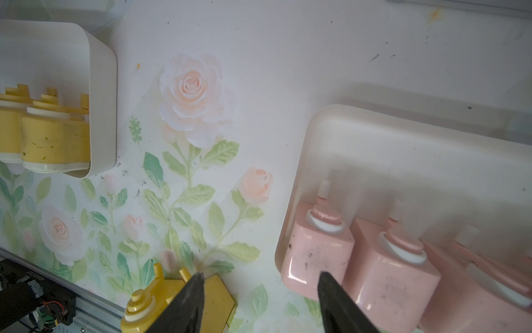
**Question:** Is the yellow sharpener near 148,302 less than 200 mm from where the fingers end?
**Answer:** nope

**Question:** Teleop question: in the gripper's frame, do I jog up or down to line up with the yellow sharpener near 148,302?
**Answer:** down

